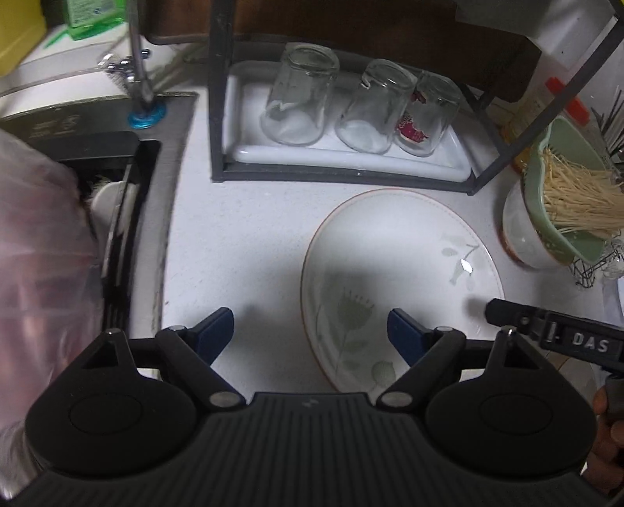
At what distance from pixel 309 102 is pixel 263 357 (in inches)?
8.84

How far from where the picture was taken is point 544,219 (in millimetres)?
204

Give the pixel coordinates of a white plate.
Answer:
[390,249]

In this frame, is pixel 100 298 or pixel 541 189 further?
pixel 541 189

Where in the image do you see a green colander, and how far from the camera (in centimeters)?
[539,204], 20.6 centimeters

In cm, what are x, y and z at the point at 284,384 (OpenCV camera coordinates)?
(-1.9, 9.6, 18.5)

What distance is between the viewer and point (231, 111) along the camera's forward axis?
0.243 m

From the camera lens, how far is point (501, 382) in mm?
58

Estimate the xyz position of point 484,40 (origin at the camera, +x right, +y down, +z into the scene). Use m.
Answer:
(0.172, -0.204, 0.200)

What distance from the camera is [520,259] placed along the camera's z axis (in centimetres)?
29.6

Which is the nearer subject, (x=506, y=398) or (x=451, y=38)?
(x=506, y=398)

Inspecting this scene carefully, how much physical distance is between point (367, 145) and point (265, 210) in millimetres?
129

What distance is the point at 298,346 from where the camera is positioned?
19.9 centimetres

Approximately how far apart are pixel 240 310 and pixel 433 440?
171mm

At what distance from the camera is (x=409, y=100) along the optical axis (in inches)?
10.24

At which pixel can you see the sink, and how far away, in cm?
[129, 187], 22.4 cm

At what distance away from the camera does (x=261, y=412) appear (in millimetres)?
55

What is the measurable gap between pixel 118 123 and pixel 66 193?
95mm

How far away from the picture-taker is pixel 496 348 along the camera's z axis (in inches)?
3.03

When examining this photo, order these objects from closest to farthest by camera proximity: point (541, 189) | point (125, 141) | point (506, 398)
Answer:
point (506, 398), point (541, 189), point (125, 141)

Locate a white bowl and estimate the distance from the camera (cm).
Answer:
(518, 233), 25.2 cm

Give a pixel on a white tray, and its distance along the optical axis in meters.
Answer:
(249, 152), 0.228 meters
